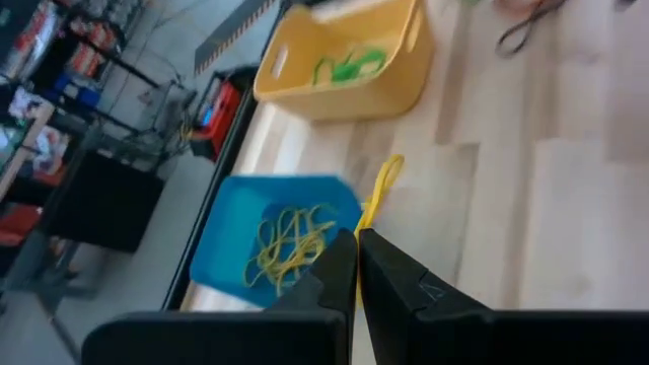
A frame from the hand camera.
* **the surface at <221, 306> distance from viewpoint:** 0.408m
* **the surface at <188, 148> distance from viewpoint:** 2.604m
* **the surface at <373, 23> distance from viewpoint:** 0.405m
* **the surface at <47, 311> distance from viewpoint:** 3.022m
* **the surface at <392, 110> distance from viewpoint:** 0.344m
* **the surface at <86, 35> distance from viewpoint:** 2.615m
